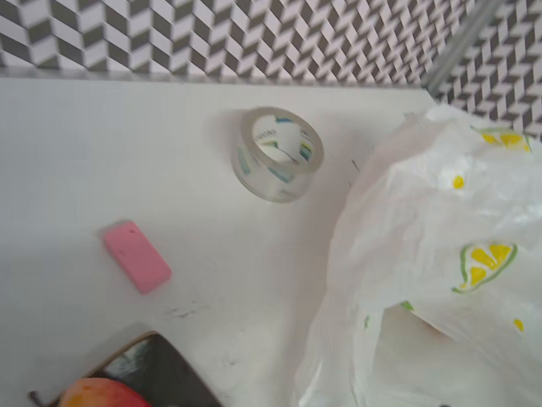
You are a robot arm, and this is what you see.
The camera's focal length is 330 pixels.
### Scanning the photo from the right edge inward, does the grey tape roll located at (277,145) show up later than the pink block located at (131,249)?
No

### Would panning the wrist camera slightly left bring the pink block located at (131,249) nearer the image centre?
Yes

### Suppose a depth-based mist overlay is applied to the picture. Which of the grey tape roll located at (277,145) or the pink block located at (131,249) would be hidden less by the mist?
The pink block

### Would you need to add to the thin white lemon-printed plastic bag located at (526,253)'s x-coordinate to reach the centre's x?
No

